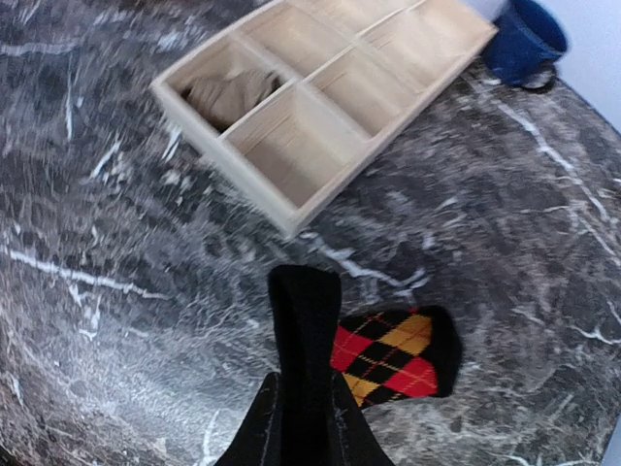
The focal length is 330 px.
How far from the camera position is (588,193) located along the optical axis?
1.007 feet

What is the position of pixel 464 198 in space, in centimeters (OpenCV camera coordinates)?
(15.2, -3.2, 28.4)

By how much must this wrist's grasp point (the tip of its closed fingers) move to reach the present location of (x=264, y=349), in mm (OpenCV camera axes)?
(-29, 36, 149)

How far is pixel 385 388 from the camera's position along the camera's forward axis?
9.47 inches

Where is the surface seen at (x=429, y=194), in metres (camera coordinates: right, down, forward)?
(0.114, -0.034, 0.281)

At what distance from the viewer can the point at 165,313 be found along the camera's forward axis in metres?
0.240

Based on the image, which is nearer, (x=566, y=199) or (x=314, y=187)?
(x=314, y=187)

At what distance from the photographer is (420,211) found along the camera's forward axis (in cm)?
27.7

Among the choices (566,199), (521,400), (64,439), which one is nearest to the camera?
(64,439)

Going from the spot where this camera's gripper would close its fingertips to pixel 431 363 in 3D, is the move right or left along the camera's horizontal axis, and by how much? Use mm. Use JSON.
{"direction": "right", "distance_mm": 106}

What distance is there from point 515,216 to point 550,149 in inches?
4.64

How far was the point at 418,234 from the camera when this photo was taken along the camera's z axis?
272 mm

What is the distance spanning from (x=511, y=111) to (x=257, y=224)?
313 millimetres

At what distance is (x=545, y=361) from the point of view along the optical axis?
0.260 m

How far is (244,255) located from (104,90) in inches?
8.75

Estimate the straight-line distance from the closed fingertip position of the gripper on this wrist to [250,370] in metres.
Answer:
0.159

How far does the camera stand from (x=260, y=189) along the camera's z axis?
214 millimetres

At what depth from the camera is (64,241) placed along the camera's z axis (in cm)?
24.2

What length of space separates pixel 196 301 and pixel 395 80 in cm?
24.2

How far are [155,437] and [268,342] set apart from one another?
0.128m

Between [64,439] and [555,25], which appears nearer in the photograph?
[64,439]

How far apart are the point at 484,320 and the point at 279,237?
198 mm

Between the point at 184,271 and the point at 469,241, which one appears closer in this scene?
the point at 184,271

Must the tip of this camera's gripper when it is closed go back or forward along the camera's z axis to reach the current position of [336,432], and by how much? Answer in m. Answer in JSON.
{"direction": "back", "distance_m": 0.027}

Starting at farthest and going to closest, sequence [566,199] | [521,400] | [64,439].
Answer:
1. [566,199]
2. [521,400]
3. [64,439]

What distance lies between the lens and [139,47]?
0.286 meters

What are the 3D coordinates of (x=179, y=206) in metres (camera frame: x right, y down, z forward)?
(-0.100, -0.022, 0.258)
